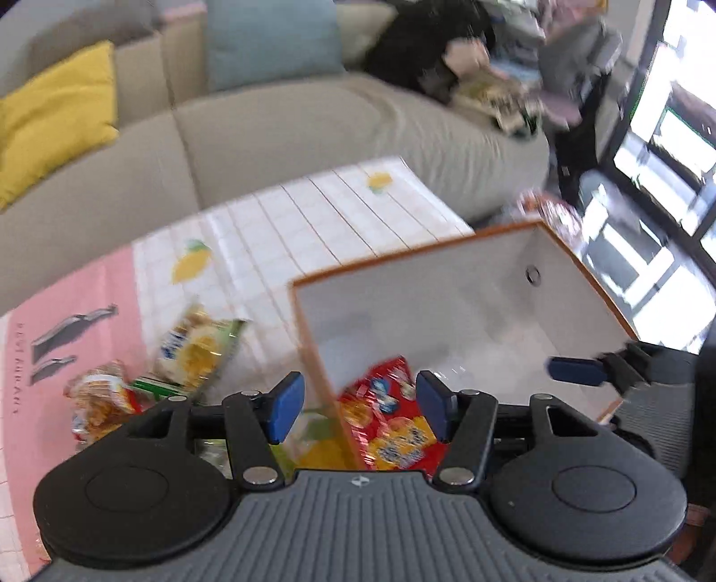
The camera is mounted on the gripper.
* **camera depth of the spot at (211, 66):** 75.4 cm.
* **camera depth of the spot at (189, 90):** 82.4 cm.
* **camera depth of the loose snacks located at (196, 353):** 28.5 cm.
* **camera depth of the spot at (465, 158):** 75.4 cm.
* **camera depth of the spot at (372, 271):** 29.2 cm.
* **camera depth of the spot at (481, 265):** 37.0 cm.
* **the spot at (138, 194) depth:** 51.2 cm.
